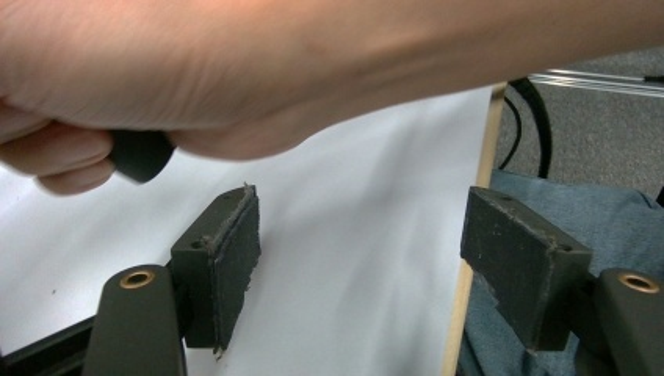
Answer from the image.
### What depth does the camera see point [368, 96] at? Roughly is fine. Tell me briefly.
Maybe 0.11 meters.

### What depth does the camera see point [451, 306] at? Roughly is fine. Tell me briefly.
Maybe 0.14 meters.

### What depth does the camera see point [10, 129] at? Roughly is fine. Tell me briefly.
Maybe 0.09 meters.

